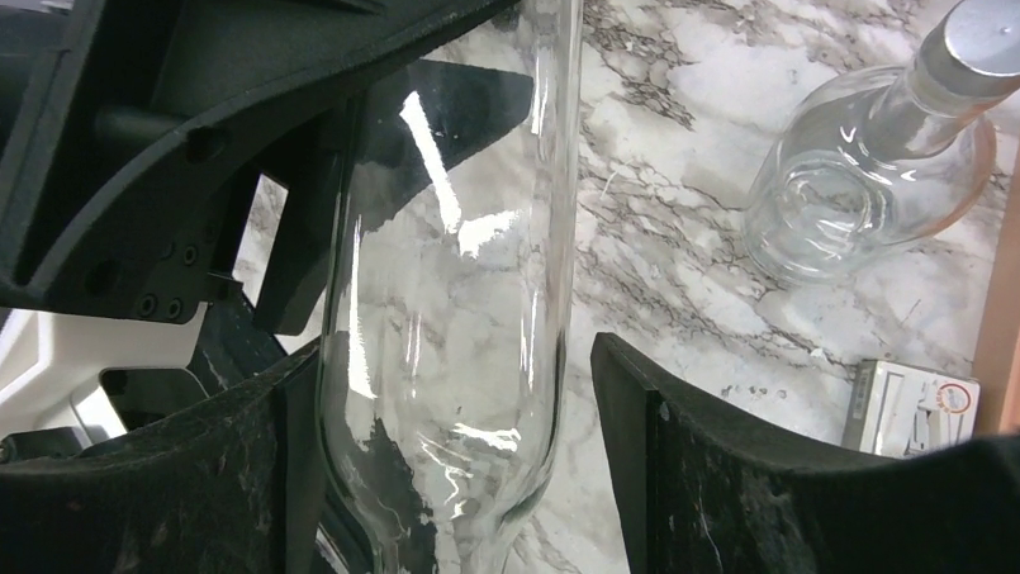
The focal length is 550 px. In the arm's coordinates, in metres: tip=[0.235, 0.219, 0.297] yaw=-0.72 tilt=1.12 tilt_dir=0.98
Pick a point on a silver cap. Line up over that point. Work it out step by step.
Silver cap: at (972, 55)
Where the gripper would land: (472, 343)
Error right in the picture ~ 0.153 m
Error up in the picture ~ 0.091 m
Picture right, in the arm's axes = (cos(yaw), sin(yaw)) = (cos(-0.72), sin(-0.72)) = (0.752, -0.659)
Picture up, in the arm's axes = (-sin(yaw), cos(yaw)) = (0.659, 0.752)
Move = error right * picture right + error up * picture up = 0.153 * (0.752, -0.659) + 0.091 * (0.659, 0.752) = (0.175, -0.032) m
Target = tip + move = (0.235, 0.219) + (0.175, -0.032) = (0.410, 0.187) m
Distance to move = sqrt(0.175**2 + (-0.032)**2) = 0.178 m
Lined up to begin with (within 0.02 m)? 0.178 >= 0.02, so no
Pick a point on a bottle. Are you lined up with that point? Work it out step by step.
Bottle: at (874, 174)
Where the gripper would land: (472, 343)
Error right in the picture ~ 0.152 m
Error up in the picture ~ 0.084 m
Picture right, in the arm's axes = (cos(yaw), sin(yaw)) = (cos(-0.72), sin(-0.72)) = (0.752, -0.659)
Picture up, in the arm's axes = (-sin(yaw), cos(yaw)) = (0.659, 0.752)
Move = error right * picture right + error up * picture up = 0.152 * (0.752, -0.659) + 0.084 * (0.659, 0.752) = (0.170, -0.037) m
Target = tip + move = (0.235, 0.219) + (0.170, -0.037) = (0.405, 0.182) m
Distance to move = sqrt(0.170**2 + (-0.037)**2) = 0.174 m
Lined up (within 0.02 m)? 0.174 >= 0.02, so no
